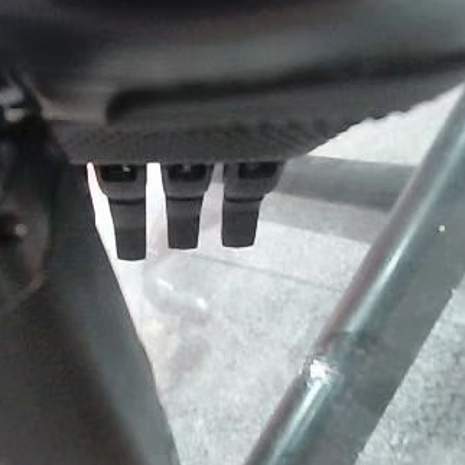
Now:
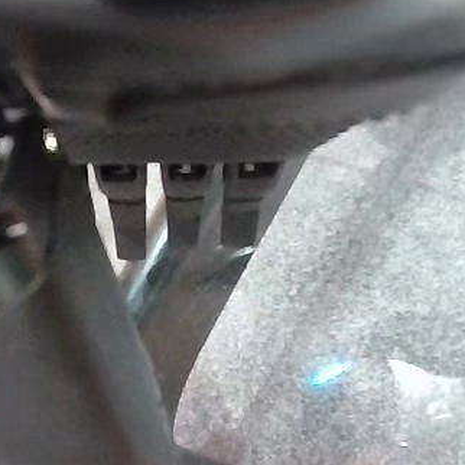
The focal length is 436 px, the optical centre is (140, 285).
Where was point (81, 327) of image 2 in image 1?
on the gripper
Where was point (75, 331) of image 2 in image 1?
on the gripper
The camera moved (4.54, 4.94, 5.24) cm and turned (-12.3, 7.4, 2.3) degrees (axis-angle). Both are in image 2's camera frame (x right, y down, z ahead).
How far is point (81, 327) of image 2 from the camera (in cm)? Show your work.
In image 1: it moves with the camera, so can't triangulate
Depth ≈ 7.4 cm
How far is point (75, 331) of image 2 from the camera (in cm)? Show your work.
In image 1: it moves with the camera, so can't triangulate
Depth ≈ 7.4 cm
